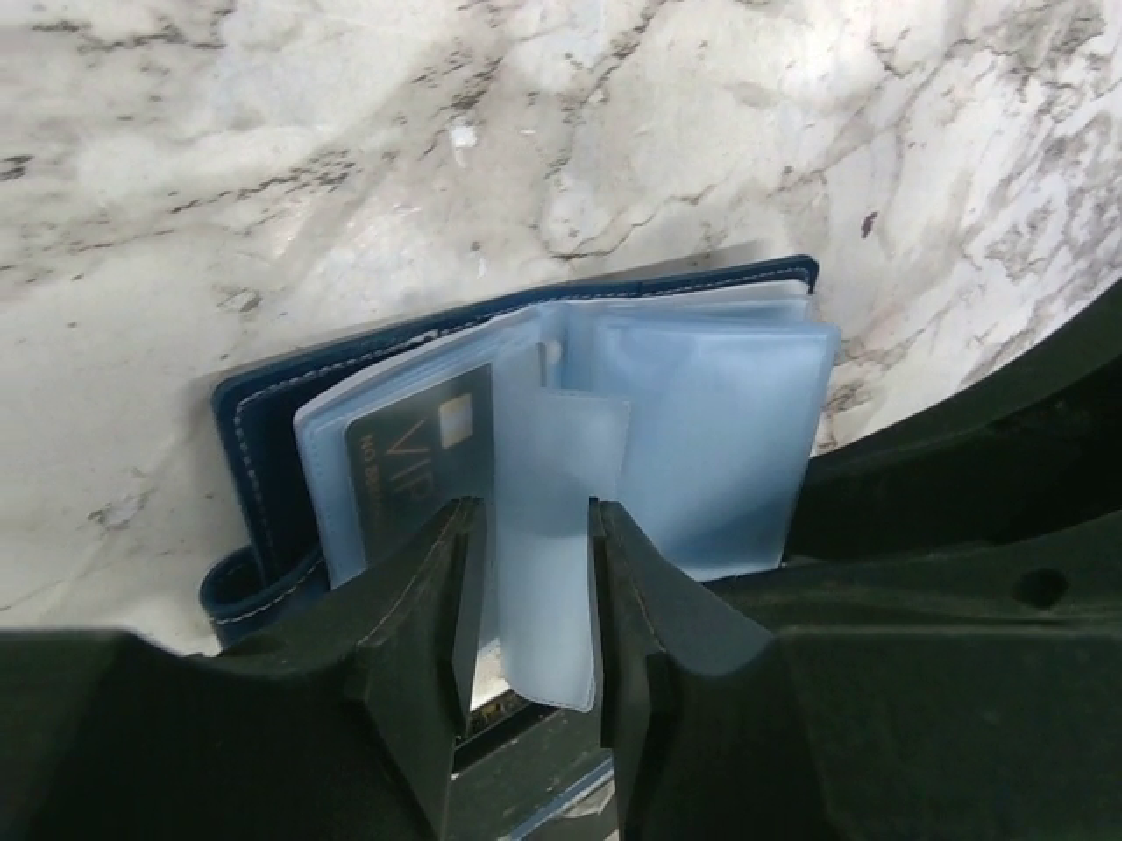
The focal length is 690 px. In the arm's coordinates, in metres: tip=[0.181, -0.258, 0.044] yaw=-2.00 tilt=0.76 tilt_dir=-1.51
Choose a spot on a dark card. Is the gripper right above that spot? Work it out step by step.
Dark card: pixel (423, 451)
Spot straight below the gripper: (490, 480)
Gap right in the picture ≈ -0.016 m
Gap up in the picture ≈ 0.017 m
Picture right, in the arm's axes = (cos(yaw), sin(yaw)) = (cos(-2.00), sin(-2.00)) = (-0.416, -0.909)
Picture up, in the arm's axes = (-sin(yaw), cos(yaw)) = (0.909, -0.416)
Move = gap right × picture right + gap up × picture up = -0.016 × (-0.416, -0.909) + 0.017 × (0.909, -0.416) = (0.022, 0.007) m
New position = tip + move = (0.181, -0.258) + (0.022, 0.007) = (0.203, -0.251) m
Distance to move = √(0.022² + 0.007²) = 0.023 m
Lined up (within 0.02 m)? 0.023 ≥ 0.02, so no
